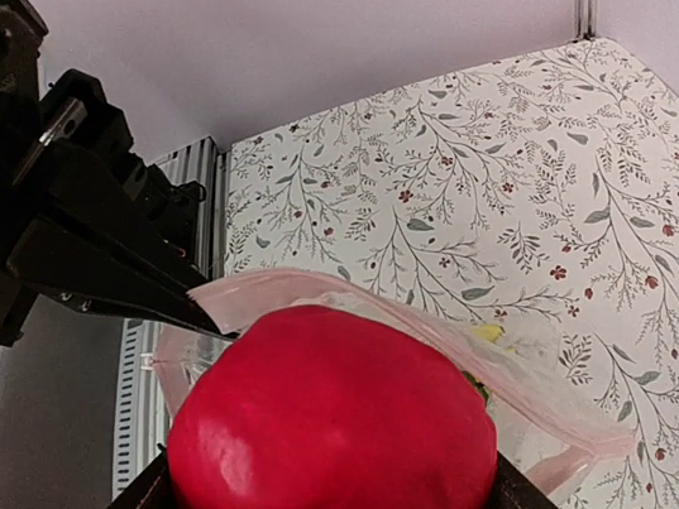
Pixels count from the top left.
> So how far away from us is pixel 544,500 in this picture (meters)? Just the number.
0.065
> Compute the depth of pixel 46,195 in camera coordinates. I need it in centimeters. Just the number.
11.1
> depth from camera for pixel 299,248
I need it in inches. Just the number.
20.8
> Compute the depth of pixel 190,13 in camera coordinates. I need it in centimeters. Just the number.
55.1
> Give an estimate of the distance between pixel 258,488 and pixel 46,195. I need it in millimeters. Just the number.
107
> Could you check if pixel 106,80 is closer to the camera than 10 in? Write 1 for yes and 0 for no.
0
